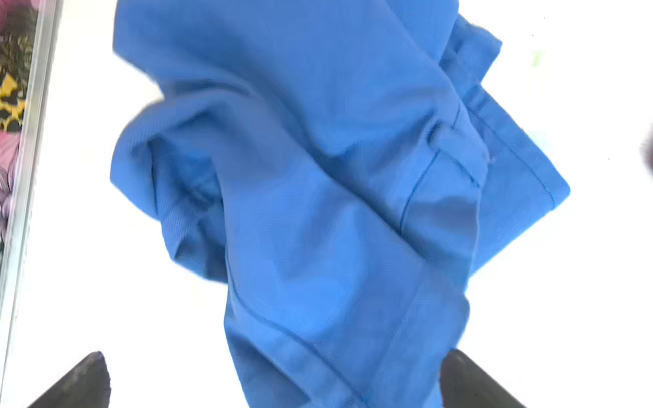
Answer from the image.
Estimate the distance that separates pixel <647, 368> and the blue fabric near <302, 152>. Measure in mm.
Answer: 298 mm
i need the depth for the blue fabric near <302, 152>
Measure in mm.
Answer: 181 mm
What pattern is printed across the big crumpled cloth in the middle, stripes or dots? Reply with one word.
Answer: Neither
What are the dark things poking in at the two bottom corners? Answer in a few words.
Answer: The gripper's finger tips
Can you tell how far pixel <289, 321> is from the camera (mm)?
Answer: 182 mm
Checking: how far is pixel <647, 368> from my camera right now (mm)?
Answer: 290 mm
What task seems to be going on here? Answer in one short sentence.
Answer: The gripper seems to be about to pick up or spread out a crumpled garment or cloth.
